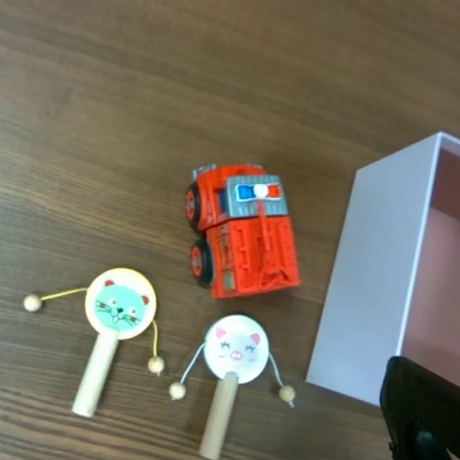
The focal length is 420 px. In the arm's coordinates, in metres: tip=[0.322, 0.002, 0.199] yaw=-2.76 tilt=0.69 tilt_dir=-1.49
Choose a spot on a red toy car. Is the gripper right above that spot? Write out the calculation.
Red toy car: pixel (243, 254)
Where the gripper would land: (113, 333)
Gap right in the image ≈ 0.074 m
Gap up in the image ≈ 0.051 m
Image right, in the arm's axes = (cos(yaw), sin(yaw)) = (cos(-2.76), sin(-2.76)) = (-0.928, -0.372)
Image up, in the arm's axes = (-sin(yaw), cos(yaw)) = (0.372, -0.928)
Move = gap right * image right + gap up * image up = 0.074 * (-0.928, -0.372) + 0.051 * (0.372, -0.928) = (-0.050, -0.075) m
Target = tip + move = (0.322, 0.002) + (-0.050, -0.075) = (0.272, -0.073) m
Length of the move = sqrt((-0.050)^2 + (-0.075)^2) = 0.090 m
Lined up (within 0.02 m)? 0.090 >= 0.02, so no
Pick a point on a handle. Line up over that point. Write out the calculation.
Handle: pixel (90, 389)
Where the gripper would land: (113, 333)
Gap right in the image ≈ -0.015 m
Gap up in the image ≈ -0.036 m
Image right, in the arm's axes = (cos(yaw), sin(yaw)) = (cos(-2.76), sin(-2.76)) = (-0.928, -0.372)
Image up, in the arm's axes = (-sin(yaw), cos(yaw)) = (0.372, -0.928)
Move = gap right * image right + gap up * image up = -0.015 * (-0.928, -0.372) + (-0.036) * (0.372, -0.928) = (0.001, 0.039) m
Target = tip + move = (0.322, 0.002) + (0.001, 0.039) = (0.323, 0.041) m
Length of the move = sqrt(0.001^2 + 0.039^2) = 0.039 m
Already lined up (within 0.02 m)? 0.039 >= 0.02, so no
